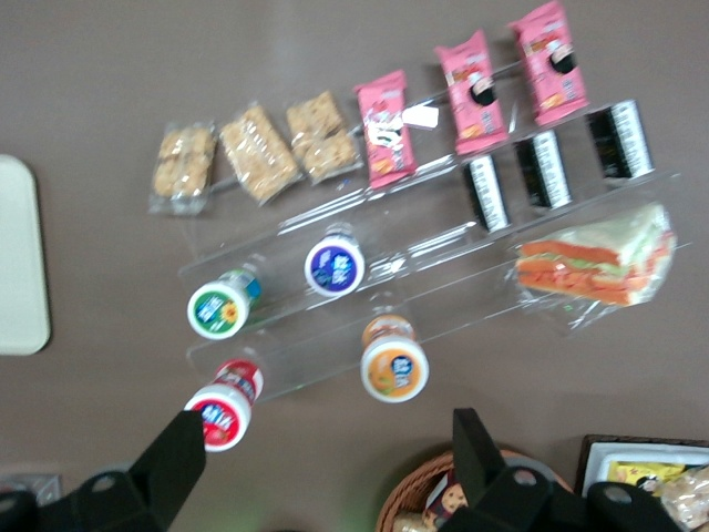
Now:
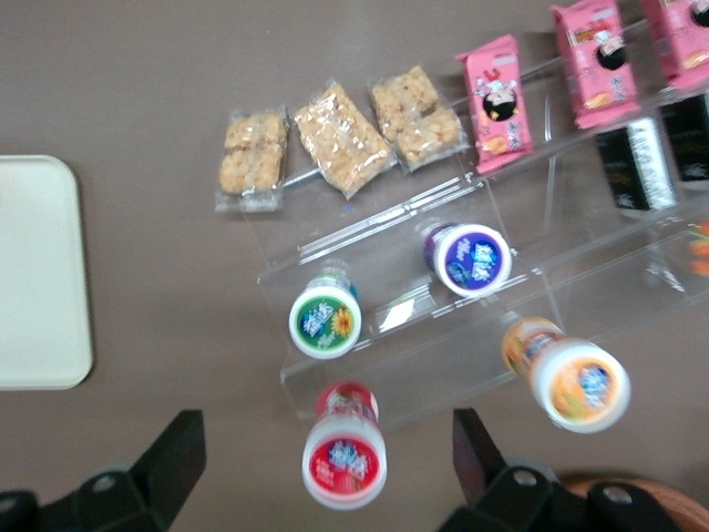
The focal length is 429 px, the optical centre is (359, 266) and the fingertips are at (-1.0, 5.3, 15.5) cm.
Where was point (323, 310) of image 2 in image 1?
[215, 302]
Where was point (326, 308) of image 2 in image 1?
[217, 301]
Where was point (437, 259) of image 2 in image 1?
[305, 266]
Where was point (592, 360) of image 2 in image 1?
[403, 352]
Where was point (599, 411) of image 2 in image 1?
[407, 391]
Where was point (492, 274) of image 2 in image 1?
[349, 279]
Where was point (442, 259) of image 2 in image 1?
[308, 267]
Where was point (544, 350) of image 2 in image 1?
[372, 343]
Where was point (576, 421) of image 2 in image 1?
[390, 397]
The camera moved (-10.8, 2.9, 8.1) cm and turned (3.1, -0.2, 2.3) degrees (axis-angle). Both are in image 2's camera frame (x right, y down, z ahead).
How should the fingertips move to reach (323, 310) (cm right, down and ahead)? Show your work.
In image 1: (215, 302)
Lens distortion: small
Without the rotation = (215, 302) rotated by (-3.1, 0.2, -2.3) degrees = (218, 331)
Disparity in x = 218 - 323 = -105 px
Pixels from centre = 218 - 359 = -141 px
Depth = (focal length × move right - pixels from centre × move ahead) / disparity = (429 × (-10.8) - (-141) × 8.1) / (-105) = (-4633.2 - (-1142.1)) / (-105) = -3491.1 / (-105) = 33.2 cm
Right of the camera = (x - centre x) × depth / focal length = (323 - 359) × 33.2 / 429 = -2.8 cm
Down from the camera = (y - centre y) × depth / focal length = (310 - 266) × 33.2 / 429 = 3.4 cm
From the fingertips = (right, down, depth) - fingertips = (-2.8, 3.4, 33.2) - (-1.0, 5.3, 15.5) = (-1.8, -1.9, 17.7) cm
If I closed now, would that point be between the fingertips? no
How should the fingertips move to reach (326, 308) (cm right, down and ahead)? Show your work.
In image 1: (217, 301)
Lens distortion: small
Without the rotation = (217, 301) rotated by (-3.1, 0.2, -2.3) degrees = (220, 330)
Disparity in x = 220 - 326 = -106 px
Pixels from centre = 220 - 359 = -139 px
Depth = (focal length × move right - pixels from centre × move ahead) / disparity = (429 × (-10.8) - (-139) × 8.1) / (-106) = (-4633.2 - (-1125.9)) / (-106) = -3507.3 / (-106) = 33.1 cm
Right of the camera = (x - centre x) × depth / focal length = (326 - 359) × 33.1 / 429 = -2.5 cm
Down from the camera = (y - centre y) × depth / focal length = (308 - 266) × 33.1 / 429 = 3.2 cm
From the fingertips = (right, down, depth) - fingertips = (-2.5, 3.2, 33.1) - (-1.0, 5.3, 15.5) = (-1.5, -2.1, 17.6) cm
If I closed now, would that point be between the fingertips? no
